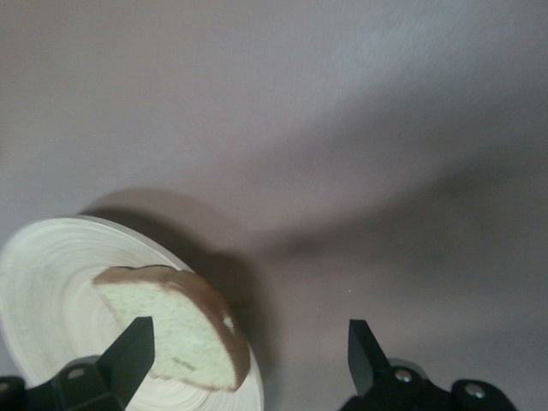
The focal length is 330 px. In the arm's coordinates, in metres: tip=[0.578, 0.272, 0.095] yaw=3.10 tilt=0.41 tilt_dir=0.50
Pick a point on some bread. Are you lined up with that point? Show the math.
Bread: at (171, 330)
Going straight down, the gripper lands at: (304, 247)
Offset right in the image ≈ -0.093 m
Offset up in the image ≈ -0.064 m
Image right, in the arm's axes = (cos(yaw), sin(yaw)) = (cos(3.10), sin(3.10)) = (-0.999, 0.042)
Image up, in the arm's axes = (-sin(yaw), cos(yaw)) = (-0.042, -0.999)
Move = offset right × image right + offset up × image up = -0.093 × (-0.999, 0.042) + (-0.064) × (-0.042, -0.999) = (0.096, 0.060) m
Goal = tip + move = (0.578, 0.272) + (0.096, 0.060) = (0.674, 0.332) m
Distance to move = √(0.096² + 0.060²) = 0.113 m
Lined up (within 0.02 m)? 0.113 ≥ 0.02, so no
